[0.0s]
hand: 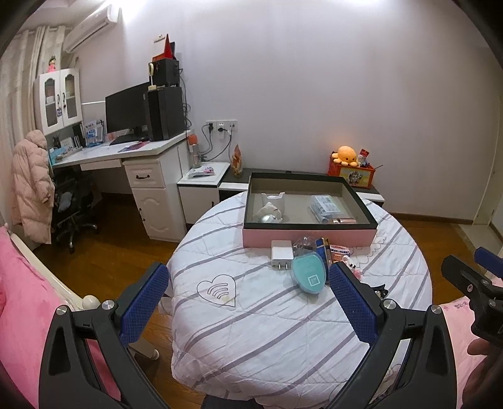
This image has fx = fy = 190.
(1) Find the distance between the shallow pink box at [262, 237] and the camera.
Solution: about 35.9 cm
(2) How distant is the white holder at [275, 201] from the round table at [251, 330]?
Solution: about 27.9 cm
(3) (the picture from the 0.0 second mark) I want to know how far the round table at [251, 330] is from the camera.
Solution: about 22.8 cm
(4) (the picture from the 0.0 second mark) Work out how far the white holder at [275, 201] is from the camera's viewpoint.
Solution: about 43.1 cm
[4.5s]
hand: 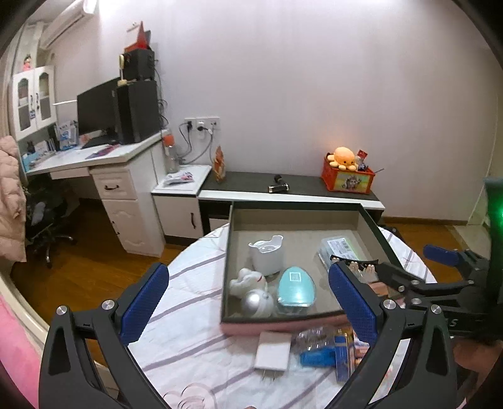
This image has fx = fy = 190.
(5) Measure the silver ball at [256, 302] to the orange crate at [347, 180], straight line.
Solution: about 113.2 cm
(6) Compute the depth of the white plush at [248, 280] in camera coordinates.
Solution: about 23.2 cm
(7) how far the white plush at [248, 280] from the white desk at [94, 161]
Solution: about 105.4 cm
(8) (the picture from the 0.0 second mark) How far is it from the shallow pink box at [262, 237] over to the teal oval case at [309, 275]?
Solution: about 11.8 cm
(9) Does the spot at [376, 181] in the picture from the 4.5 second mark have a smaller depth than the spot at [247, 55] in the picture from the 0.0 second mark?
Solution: no
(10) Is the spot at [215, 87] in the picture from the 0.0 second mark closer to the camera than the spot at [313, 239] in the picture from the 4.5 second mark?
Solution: no
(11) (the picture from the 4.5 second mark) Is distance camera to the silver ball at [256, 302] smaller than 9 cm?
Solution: no
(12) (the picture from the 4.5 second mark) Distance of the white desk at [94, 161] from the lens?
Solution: about 78.8 cm
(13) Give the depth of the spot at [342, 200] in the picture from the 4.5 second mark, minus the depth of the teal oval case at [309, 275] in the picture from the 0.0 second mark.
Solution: 78.9 cm
